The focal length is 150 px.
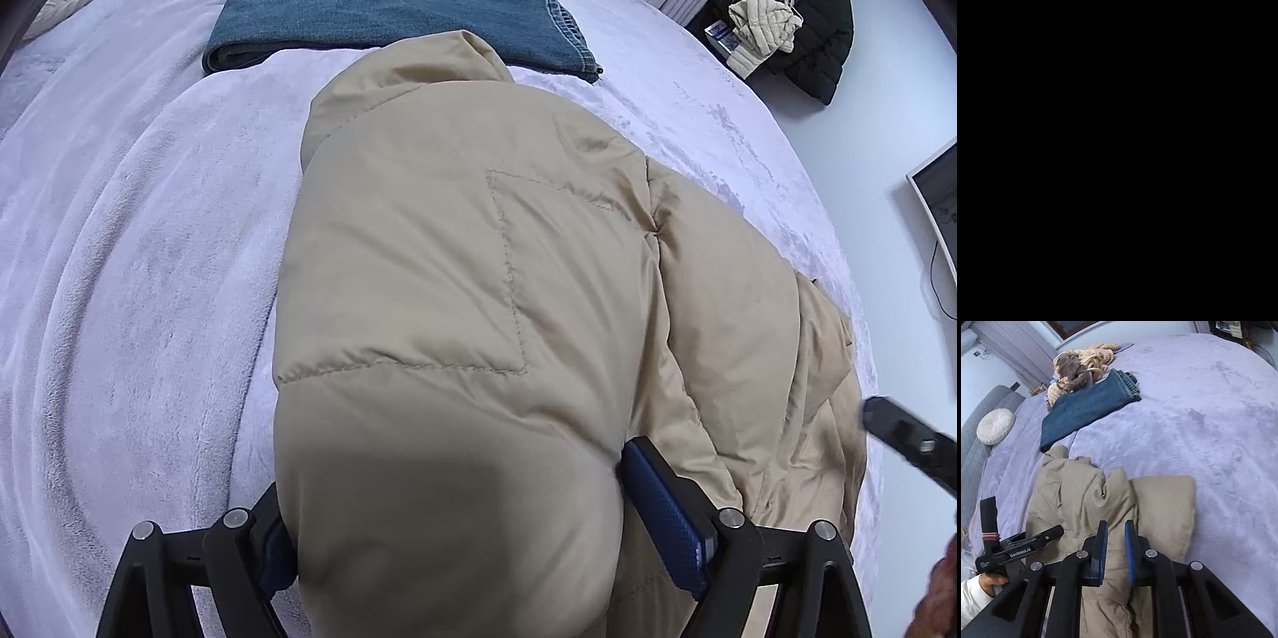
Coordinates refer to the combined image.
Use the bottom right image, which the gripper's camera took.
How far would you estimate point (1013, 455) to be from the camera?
588 millimetres

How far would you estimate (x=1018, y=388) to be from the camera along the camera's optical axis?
1.41 m

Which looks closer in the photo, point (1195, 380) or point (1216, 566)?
point (1216, 566)

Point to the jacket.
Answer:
(1082, 496)

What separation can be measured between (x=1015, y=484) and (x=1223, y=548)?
0.63m

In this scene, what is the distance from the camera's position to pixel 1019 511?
1.214 ft

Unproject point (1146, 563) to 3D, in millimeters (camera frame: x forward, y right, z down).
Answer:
(69, 14, 43)

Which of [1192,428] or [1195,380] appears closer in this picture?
[1192,428]

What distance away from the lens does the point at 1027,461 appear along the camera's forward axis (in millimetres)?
497

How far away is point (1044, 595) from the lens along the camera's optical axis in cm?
4.7

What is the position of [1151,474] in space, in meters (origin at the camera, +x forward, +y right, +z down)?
(0.264, 0.057, -0.010)

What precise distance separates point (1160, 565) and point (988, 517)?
0.23 m

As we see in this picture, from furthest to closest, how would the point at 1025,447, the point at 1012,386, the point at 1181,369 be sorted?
the point at 1012,386 → the point at 1025,447 → the point at 1181,369

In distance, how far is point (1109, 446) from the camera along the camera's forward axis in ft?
1.15

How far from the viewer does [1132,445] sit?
31.6cm

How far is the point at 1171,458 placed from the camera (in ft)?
0.85

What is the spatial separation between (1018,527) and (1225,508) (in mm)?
488

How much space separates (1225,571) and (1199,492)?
130 millimetres

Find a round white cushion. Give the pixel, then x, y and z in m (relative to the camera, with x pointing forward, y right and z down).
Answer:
(994, 426), at (0.791, -0.937, -0.424)
